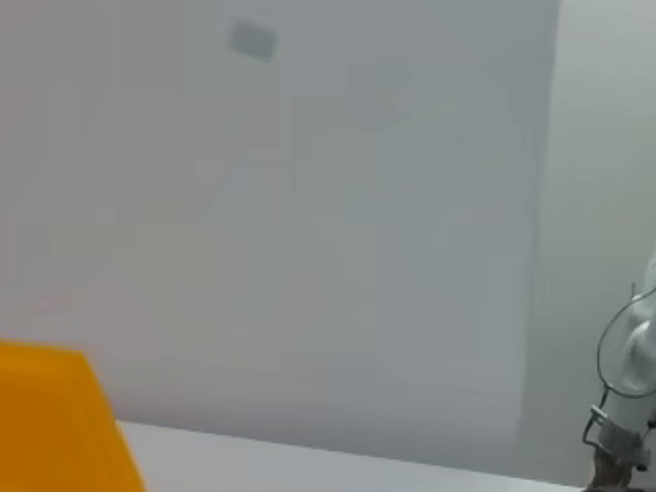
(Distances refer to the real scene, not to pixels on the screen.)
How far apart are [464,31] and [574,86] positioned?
176.4cm

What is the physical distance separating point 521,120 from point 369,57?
10.9cm

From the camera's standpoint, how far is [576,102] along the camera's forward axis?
8.232 feet

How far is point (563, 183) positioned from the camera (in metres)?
2.530

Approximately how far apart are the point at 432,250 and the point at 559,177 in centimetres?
176.7

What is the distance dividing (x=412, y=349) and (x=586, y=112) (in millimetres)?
1778

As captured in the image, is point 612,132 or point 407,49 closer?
point 407,49

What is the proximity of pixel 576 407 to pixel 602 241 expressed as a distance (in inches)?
13.65

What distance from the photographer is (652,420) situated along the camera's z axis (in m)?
1.964

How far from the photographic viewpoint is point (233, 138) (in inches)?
32.90

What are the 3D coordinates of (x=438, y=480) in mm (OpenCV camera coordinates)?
(67, 142, 753)

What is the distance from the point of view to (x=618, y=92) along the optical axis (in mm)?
2486

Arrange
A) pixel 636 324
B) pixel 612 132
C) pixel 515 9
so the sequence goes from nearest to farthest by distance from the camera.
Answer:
pixel 515 9, pixel 636 324, pixel 612 132

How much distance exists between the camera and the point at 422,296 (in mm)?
823

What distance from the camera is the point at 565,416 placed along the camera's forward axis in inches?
100.50

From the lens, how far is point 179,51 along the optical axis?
2.746 ft

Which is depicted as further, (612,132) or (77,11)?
(612,132)

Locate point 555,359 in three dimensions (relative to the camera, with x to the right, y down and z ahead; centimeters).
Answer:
(47.2, 23.5, 255.5)

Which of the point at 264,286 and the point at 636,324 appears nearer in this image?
the point at 264,286

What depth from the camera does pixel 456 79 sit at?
0.806 meters

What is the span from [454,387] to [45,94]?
13.55 inches

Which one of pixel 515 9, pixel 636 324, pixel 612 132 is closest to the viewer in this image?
pixel 515 9

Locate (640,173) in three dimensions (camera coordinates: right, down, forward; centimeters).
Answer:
(63.6, -14.8, 249.0)
